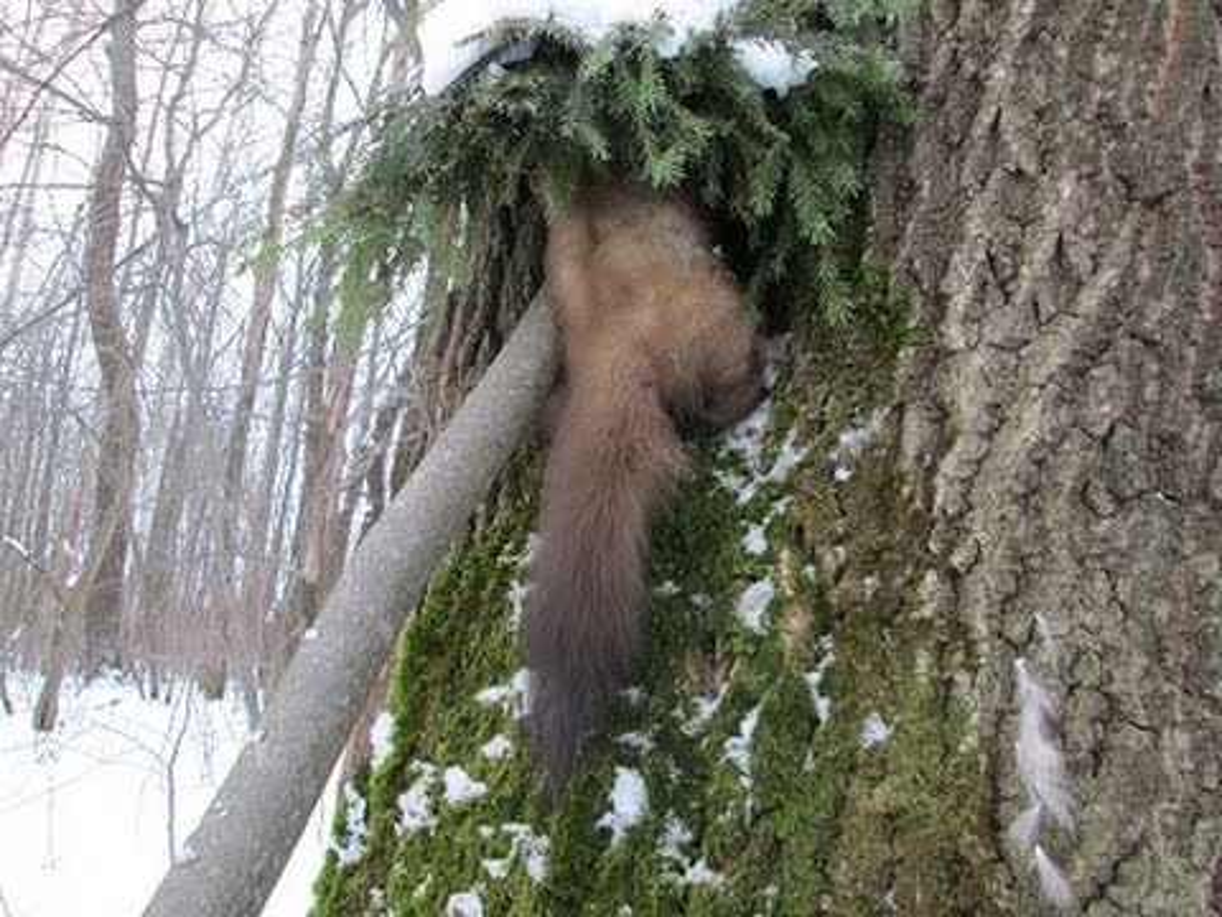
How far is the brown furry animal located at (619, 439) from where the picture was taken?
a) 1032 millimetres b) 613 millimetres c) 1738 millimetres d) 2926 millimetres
a
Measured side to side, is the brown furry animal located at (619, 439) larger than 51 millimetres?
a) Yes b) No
a
